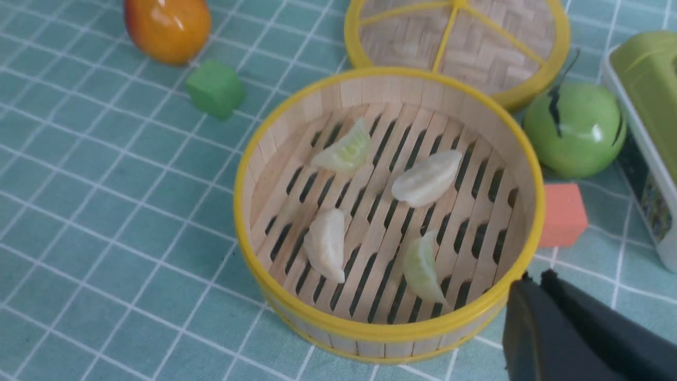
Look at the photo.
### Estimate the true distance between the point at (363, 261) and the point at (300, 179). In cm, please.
Best guess: 9.1 cm.

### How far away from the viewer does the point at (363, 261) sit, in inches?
It's roughly 14.3 in from the lens.

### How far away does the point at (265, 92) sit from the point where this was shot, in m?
Estimated at 0.495 m.

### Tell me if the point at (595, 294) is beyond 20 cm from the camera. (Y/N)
Y.

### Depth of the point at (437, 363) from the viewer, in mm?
349 mm from the camera.

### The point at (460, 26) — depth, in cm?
Estimated at 47.2 cm.

